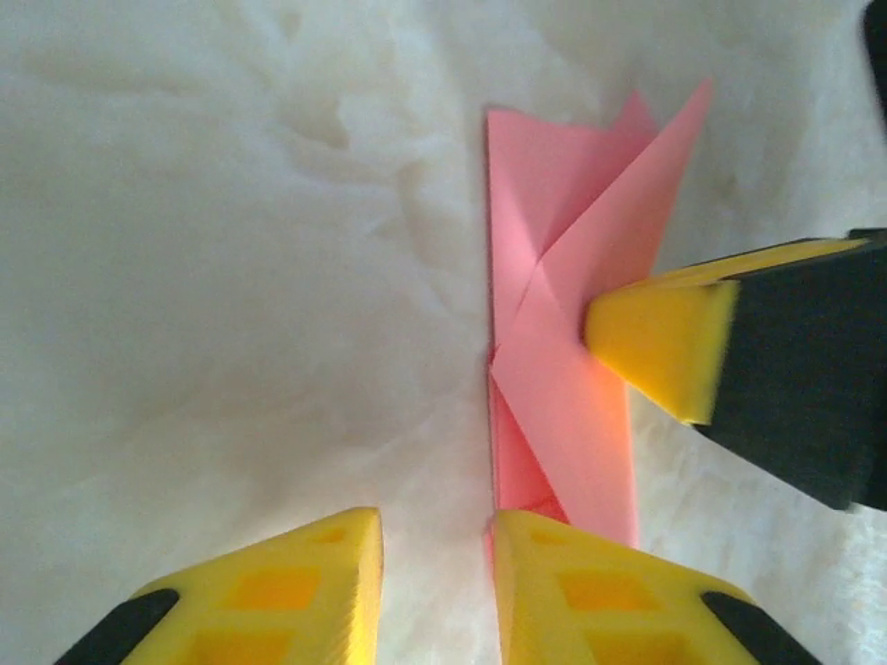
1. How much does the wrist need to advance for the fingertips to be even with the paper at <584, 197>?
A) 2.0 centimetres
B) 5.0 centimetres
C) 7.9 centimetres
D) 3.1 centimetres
C) 7.9 centimetres
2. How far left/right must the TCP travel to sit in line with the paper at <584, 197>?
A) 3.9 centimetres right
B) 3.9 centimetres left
A) 3.9 centimetres right
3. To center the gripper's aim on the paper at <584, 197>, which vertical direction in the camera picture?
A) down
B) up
B) up
